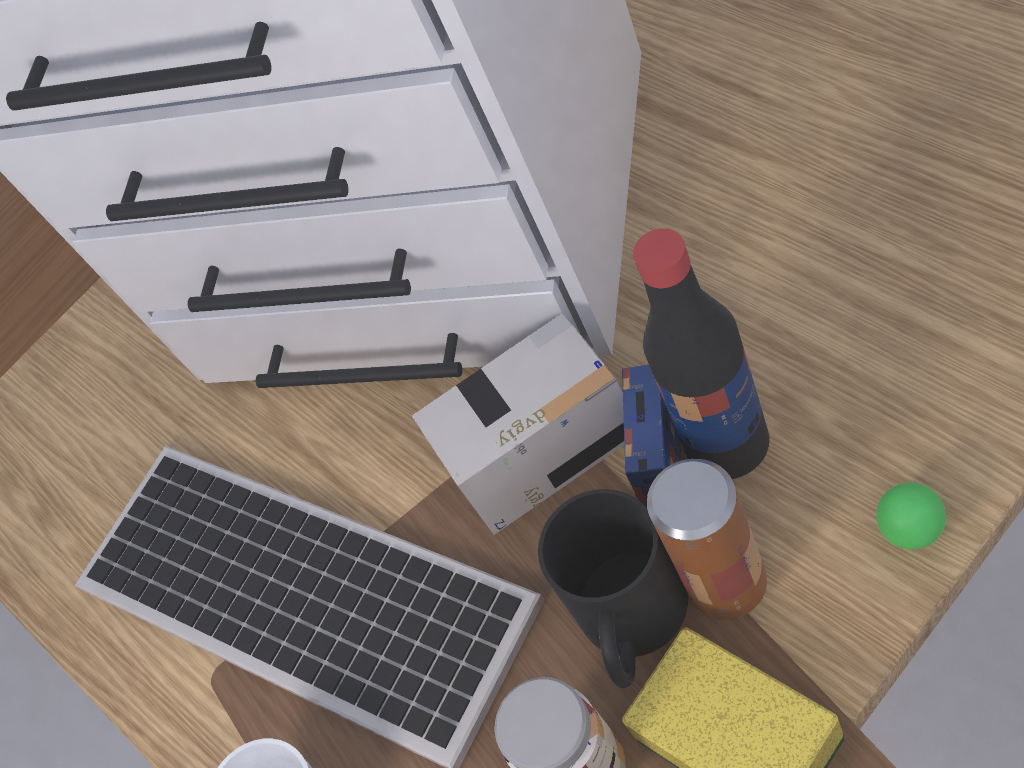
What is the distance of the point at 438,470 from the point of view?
39.75 inches

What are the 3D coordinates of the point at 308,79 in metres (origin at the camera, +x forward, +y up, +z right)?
(0.773, 0.176, -0.117)

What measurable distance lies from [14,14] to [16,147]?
126 millimetres

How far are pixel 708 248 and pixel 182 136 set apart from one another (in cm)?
41.7

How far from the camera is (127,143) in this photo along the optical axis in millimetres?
845

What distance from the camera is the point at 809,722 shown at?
31.02 inches

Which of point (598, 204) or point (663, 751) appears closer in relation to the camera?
point (663, 751)

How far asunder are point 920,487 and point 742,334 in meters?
0.197

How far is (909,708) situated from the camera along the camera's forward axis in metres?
1.634

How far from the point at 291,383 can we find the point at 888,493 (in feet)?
1.460

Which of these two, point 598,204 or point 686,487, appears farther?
point 598,204

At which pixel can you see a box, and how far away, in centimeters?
(526,423), 90.9 centimeters

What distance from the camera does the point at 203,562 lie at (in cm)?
100.9

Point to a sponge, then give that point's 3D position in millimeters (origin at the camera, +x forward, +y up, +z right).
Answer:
[727, 713], at (805, -198, 130)

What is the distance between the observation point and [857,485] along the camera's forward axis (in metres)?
0.902

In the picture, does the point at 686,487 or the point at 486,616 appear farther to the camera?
the point at 486,616

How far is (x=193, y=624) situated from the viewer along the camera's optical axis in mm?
985

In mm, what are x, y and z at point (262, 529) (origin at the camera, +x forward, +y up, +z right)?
(1008, -110, -188)

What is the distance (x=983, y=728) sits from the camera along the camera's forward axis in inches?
62.85
